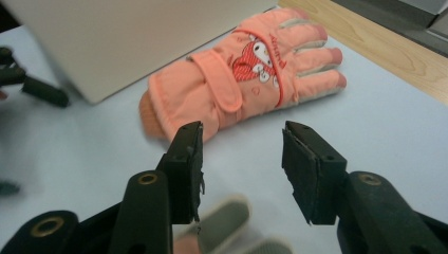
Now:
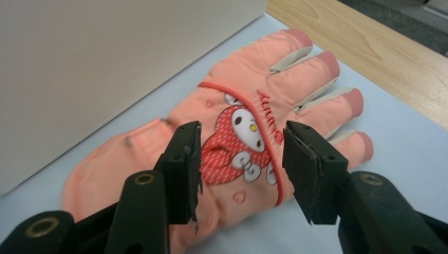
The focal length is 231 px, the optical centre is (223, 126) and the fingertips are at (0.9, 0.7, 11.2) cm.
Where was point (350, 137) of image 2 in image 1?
[330, 72]
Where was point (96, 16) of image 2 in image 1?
out of view
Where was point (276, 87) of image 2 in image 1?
[282, 35]
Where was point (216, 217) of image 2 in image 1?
[240, 102]
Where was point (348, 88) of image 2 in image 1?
[331, 46]
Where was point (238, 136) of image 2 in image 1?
[256, 56]
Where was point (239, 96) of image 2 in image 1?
[258, 35]
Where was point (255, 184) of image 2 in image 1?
[265, 84]
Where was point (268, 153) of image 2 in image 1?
[274, 70]
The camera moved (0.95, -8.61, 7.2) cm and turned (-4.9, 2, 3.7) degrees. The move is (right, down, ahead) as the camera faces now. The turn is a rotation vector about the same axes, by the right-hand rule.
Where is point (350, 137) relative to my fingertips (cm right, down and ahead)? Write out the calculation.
Match in image 1: (330, 72)
Lens distortion: small
Without the rotation = (330, 72) rotated by (4.9, -2, -3.7) degrees = (319, 45)
Parallax in y = 45 - 137 = -92 px
Pixels from centre = 45 - 126 = -81 px
Depth = (focal length * move down - pixels from centre * move ahead) / parallax = (231 * (-8.61) - (-81) * 7.2) / (-92) = (-1988.91 - (-583.2)) / (-92) = -1405.71 / (-92) = 15.3 cm
Right of the camera = (x - centre x) * depth / focal length = (350 - 223) * 15.3 / 231 = 8.4 cm
Down from the camera = (y - centre y) * depth / focal length = (137 - 126) * 15.3 / 231 = 0.7 cm
From the fingertips = (right, down, depth) - fingertips = (8.4, 0.7, 15.3) - (0.9, 0.7, 11.2) = (7.5, 0.0, 4.1) cm
Would closing now pinch that exact spot? no
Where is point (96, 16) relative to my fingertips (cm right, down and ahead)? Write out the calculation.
Match in image 1: out of view, so can't triangulate
Depth by eye ≈ 13.6 cm
Right of the camera ≈ -7.6 cm
Down from the camera ≈ -6.6 cm
From the fingertips = (right, down, depth) - fingertips = (-7.6, -6.6, 13.6) - (0.9, 0.7, 11.2) = (-8.5, -7.3, 2.4) cm
Would closing now pinch that exact spot? no
